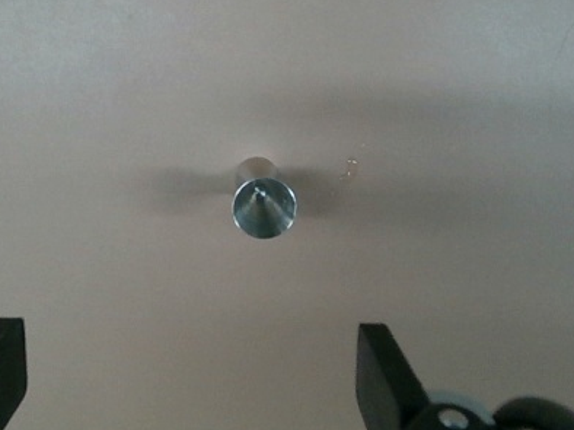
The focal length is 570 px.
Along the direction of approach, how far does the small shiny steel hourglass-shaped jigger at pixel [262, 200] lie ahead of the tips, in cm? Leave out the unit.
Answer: 26.2
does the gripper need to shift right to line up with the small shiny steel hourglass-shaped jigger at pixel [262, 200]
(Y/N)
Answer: Y.
